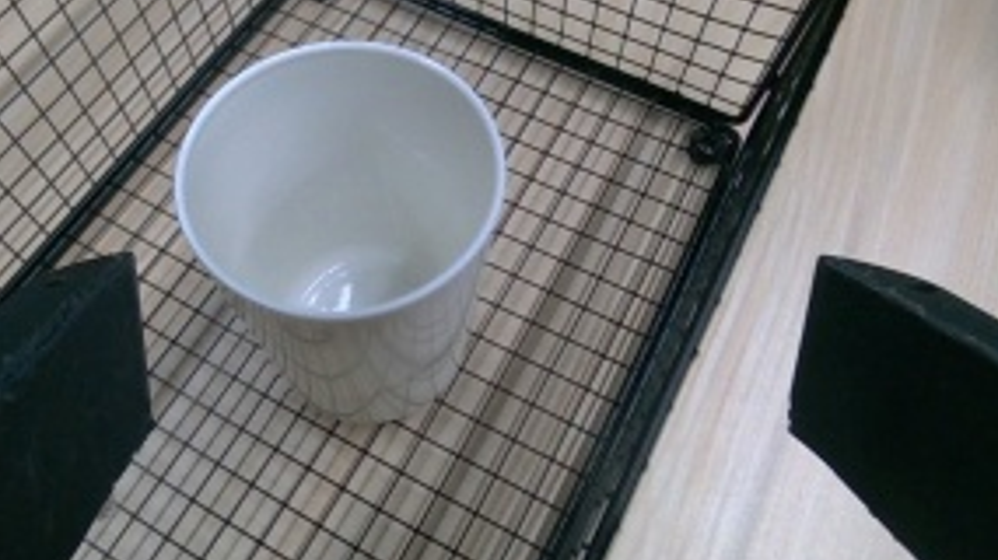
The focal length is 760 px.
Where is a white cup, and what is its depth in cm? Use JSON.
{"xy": [348, 229], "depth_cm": 26.2}
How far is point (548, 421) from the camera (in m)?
0.250
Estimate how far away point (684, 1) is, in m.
0.335
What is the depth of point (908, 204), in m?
0.286
